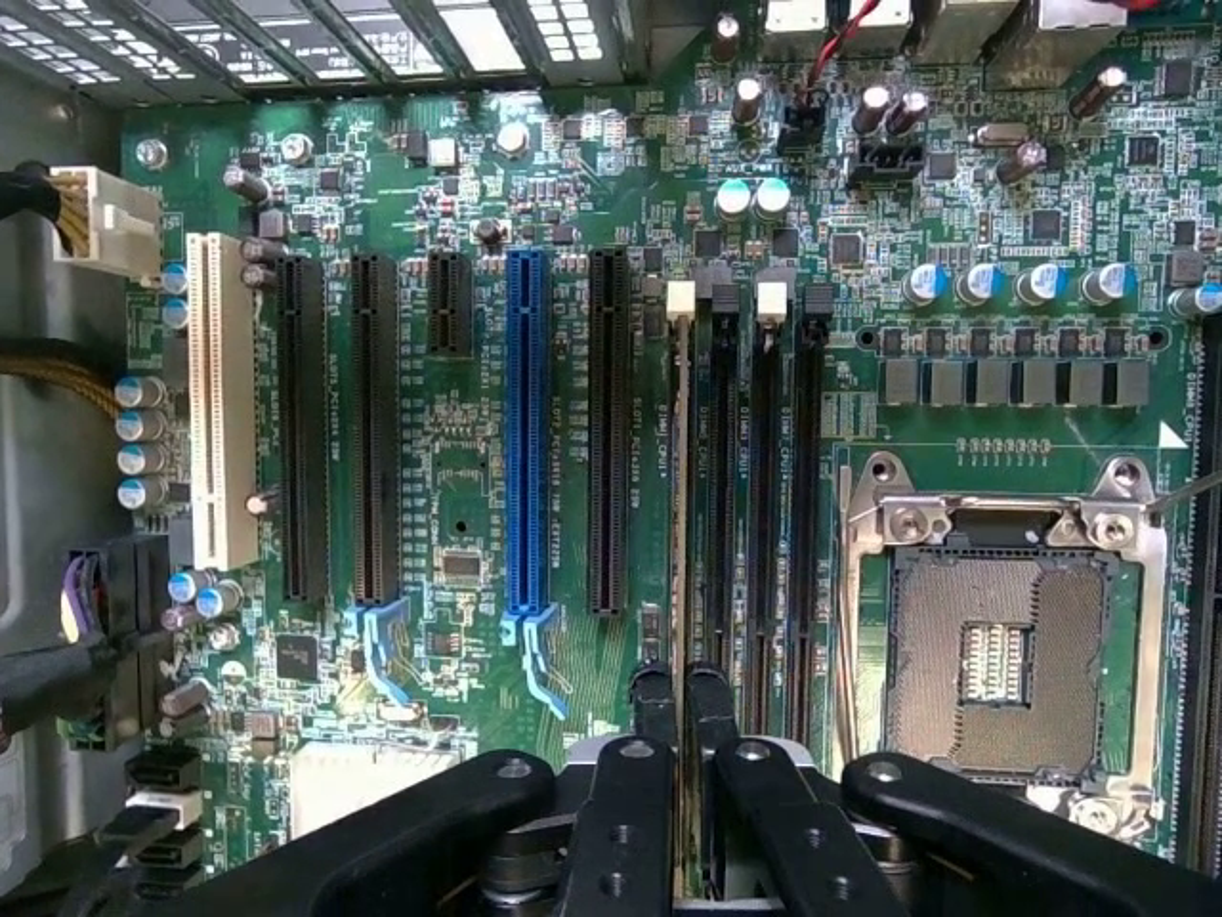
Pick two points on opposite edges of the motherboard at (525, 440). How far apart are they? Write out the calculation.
Physical size ≈ 26.9 cm
Edges: (124, 447), (1195, 430)
Size in the image = sqrt((1195 - 124)^2 + (447 - 430)^2) = 1071 px
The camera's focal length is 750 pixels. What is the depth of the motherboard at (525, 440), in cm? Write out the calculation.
Depth = focal length * physical size / size in the image = 750 * 26.9 / 1071 = 18.8 cm
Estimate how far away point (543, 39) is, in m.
0.166
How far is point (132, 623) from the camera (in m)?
0.195
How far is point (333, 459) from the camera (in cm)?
20.0
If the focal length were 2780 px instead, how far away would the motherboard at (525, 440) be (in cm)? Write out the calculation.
Depth = focal length * physical size / size in the image = 2780 * 26.9 / 1071 = 69.8 cm
